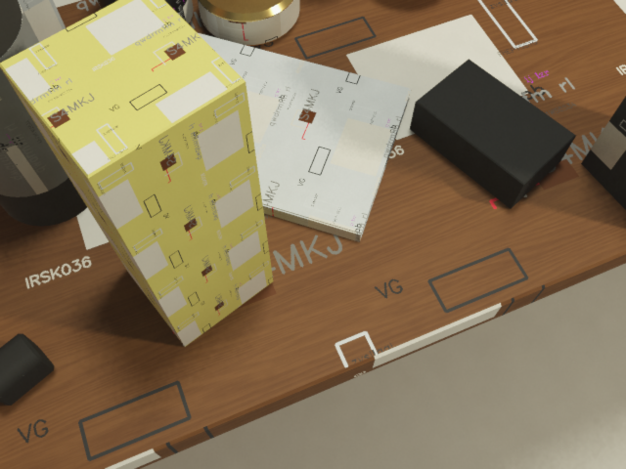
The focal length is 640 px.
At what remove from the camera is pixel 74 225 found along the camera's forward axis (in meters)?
0.46

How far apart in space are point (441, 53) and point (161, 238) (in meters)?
0.33

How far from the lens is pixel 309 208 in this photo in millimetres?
448

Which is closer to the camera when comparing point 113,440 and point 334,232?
point 113,440

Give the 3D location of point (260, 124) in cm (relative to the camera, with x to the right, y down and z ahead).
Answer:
(-3.9, -8.2, 48.1)

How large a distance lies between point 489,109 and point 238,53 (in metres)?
0.20

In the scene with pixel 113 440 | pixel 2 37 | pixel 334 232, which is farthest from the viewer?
pixel 334 232

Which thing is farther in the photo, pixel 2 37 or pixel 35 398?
pixel 35 398

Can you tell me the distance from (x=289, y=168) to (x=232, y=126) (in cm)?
19.2

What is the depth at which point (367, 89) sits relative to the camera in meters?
0.50

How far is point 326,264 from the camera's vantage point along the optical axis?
441 mm

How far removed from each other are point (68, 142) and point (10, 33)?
12.9 centimetres

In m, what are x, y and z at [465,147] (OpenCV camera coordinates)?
(0.107, -0.062, 0.453)

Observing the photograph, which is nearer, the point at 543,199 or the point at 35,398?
the point at 35,398

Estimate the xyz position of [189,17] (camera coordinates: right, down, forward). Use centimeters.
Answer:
(-10.3, -18.1, 53.5)

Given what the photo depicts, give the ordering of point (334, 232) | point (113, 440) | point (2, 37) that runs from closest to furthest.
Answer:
point (2, 37)
point (113, 440)
point (334, 232)

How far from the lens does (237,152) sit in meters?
0.29

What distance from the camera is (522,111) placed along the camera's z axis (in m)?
0.46

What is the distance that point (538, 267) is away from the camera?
0.44 m

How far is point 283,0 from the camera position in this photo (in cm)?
50.9

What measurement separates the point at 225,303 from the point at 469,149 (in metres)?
0.20

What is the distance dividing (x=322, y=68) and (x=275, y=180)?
109mm

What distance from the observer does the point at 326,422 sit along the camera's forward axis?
3.739ft
